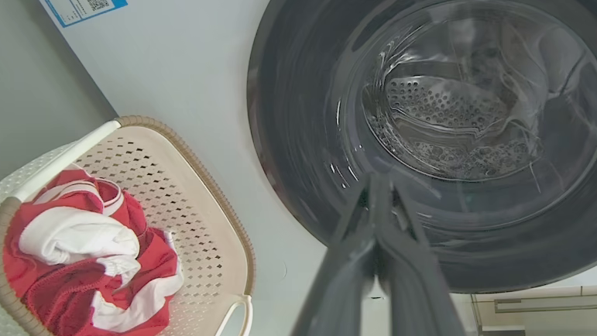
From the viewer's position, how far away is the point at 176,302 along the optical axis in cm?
58.1

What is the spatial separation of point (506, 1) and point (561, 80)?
0.359ft

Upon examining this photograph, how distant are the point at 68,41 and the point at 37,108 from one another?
0.093m

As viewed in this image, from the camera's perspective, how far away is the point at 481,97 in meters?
0.420

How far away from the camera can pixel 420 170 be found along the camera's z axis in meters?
0.504

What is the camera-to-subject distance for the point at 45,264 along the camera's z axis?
1.392 feet

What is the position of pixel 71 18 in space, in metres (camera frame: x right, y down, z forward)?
(-0.272, -0.182, 0.503)

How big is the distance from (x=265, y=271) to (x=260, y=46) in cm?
40.4

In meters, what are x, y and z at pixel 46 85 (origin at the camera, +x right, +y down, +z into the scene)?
(-0.313, -0.104, 0.529)

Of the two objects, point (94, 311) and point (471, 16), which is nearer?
point (471, 16)

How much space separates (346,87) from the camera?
44.1cm

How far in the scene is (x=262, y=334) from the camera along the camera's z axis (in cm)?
83.1

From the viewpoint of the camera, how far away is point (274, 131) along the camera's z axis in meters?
0.453

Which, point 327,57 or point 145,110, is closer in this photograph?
point 327,57

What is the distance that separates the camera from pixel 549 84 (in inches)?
14.47

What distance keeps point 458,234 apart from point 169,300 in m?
0.428

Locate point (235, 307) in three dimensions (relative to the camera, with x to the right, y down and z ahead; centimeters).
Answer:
(-8.4, 19.5, 54.3)

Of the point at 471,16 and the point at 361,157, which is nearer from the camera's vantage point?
the point at 471,16

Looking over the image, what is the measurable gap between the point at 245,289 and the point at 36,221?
0.260m

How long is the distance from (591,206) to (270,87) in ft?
1.330

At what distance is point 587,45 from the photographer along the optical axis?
31.6 cm
